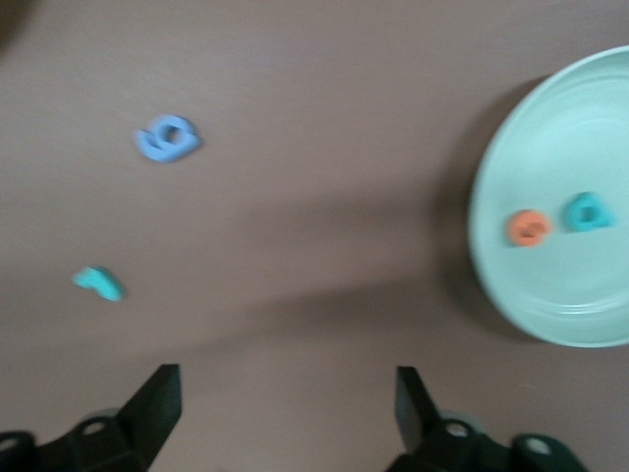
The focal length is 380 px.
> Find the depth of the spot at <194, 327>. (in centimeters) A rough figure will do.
Estimated at 28 centimeters.
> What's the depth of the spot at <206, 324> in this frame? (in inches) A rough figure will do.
Looks like 11 inches.
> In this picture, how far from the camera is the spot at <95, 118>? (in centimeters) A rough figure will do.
I'd estimate 24 centimeters.
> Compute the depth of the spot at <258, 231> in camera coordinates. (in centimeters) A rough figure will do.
The depth is 26 centimeters.
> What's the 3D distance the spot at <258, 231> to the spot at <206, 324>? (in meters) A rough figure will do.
Around 0.08 meters.
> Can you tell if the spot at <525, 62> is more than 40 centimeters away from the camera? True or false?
False
